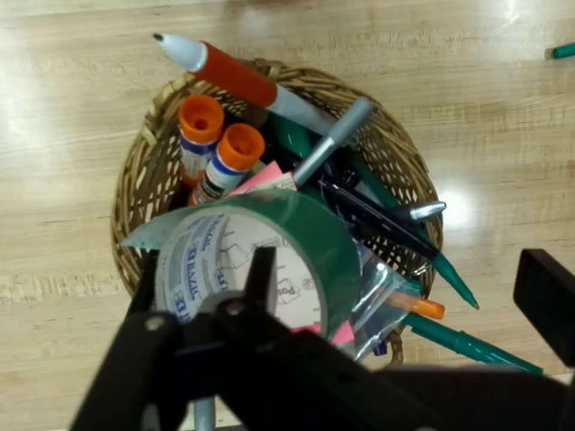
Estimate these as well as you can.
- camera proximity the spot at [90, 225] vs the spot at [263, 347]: The spot at [263, 347].
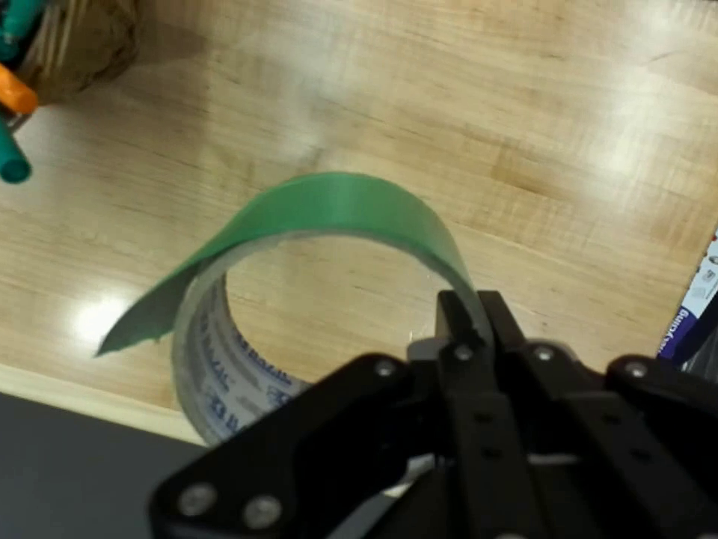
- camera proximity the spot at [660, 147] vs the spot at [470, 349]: The spot at [470, 349].
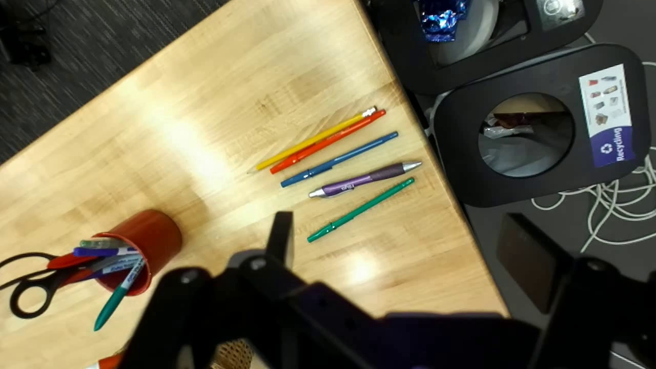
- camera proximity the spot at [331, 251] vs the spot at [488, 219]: The spot at [331, 251].
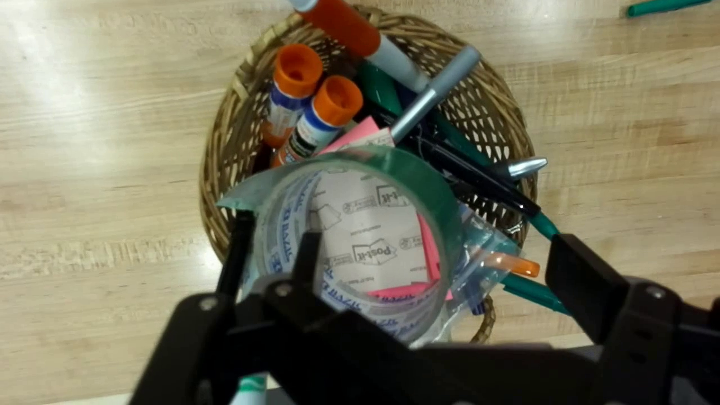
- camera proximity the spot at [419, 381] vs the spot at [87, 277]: The spot at [419, 381].
